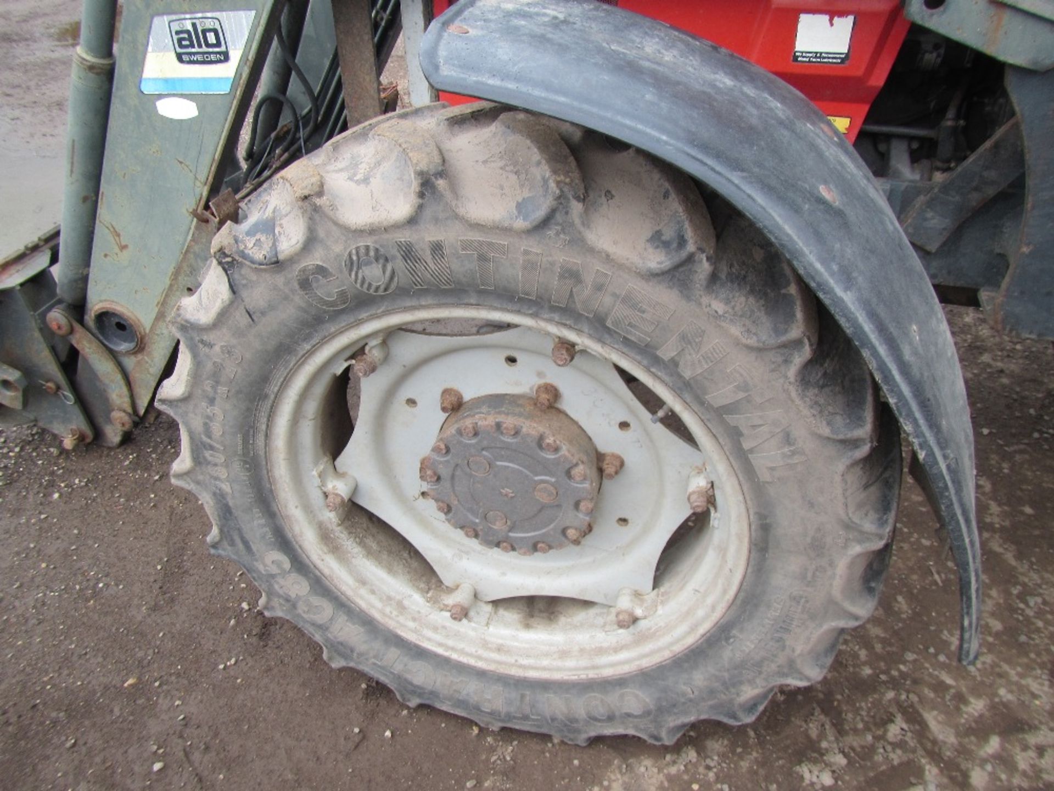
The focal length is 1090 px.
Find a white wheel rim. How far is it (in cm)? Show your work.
Location: (503, 577)
Opposite edges: (271, 412), (735, 594)
Apparent size = sqrt((735 - 271)^2 + (594 - 412)^2) = 498 px
Real size: about 67.2 cm
Depth = focal length * real size / apparent size = 1090 * 67.2 / 498 = 147.1 cm
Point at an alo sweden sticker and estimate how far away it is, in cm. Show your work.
Location: (195, 52)
Opposite edges: (139, 80), (255, 15)
Apparent size = sqrt((255 - 139)^2 + (80 - 15)^2) = 133 px
Real size: about 18.2 cm
Depth = focal length * real size / apparent size = 1090 * 18.2 / 133 = 149.2 cm
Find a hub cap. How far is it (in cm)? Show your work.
Location: (514, 474)
Opposite edges: (436, 438), (590, 510)
Apparent size = sqrt((590 - 436)^2 + (510 - 438)^2) = 170 px
Real size: about 21.7 cm
Depth = focal length * real size / apparent size = 1090 * 21.7 / 170 = 139.1 cm
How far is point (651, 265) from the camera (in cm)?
113.5
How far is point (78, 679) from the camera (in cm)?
171.2
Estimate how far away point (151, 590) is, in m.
1.85
